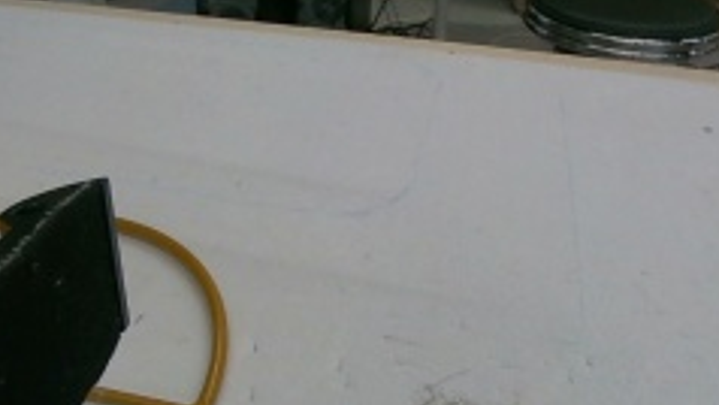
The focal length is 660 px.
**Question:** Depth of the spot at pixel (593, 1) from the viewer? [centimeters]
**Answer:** 108.3

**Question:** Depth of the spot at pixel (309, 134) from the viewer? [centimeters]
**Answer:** 33.5

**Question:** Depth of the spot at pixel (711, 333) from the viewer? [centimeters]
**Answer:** 22.5

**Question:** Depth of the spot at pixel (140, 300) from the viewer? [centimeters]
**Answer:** 23.1

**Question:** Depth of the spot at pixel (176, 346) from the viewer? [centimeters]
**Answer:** 21.5

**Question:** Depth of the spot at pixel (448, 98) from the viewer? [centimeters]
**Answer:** 37.6

